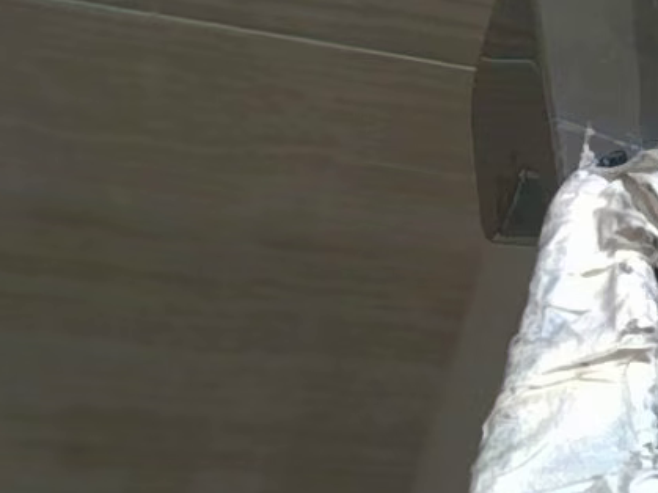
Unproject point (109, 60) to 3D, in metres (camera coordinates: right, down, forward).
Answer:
(-0.075, -0.066, 0.384)

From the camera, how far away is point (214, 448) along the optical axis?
0.531 meters

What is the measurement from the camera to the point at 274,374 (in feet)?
1.634

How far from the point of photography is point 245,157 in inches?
16.30

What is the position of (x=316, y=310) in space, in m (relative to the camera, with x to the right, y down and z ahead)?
(-0.003, 0.028, 0.471)

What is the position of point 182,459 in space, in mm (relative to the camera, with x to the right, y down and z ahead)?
(-69, 106, 535)

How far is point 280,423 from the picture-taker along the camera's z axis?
520 mm

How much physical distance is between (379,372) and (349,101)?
15.5cm

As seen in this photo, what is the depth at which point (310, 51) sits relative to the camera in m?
0.384

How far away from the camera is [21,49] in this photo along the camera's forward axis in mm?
380

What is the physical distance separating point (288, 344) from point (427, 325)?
6.5cm

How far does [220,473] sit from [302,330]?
4.30 inches

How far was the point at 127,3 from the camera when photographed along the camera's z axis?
36.9 cm

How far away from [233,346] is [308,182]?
99 mm

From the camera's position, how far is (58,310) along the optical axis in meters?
0.464

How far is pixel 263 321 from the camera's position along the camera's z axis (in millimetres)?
474
